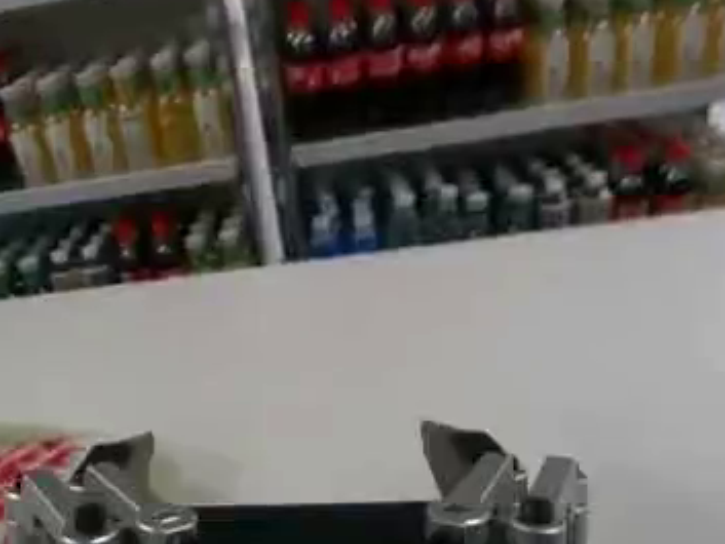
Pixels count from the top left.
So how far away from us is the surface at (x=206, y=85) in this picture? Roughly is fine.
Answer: Maybe 123cm.
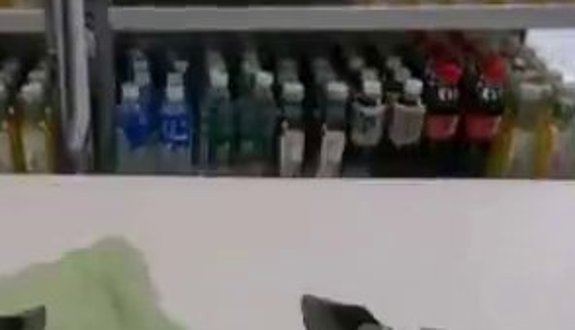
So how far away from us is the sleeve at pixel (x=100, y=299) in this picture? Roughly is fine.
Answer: Maybe 34cm.
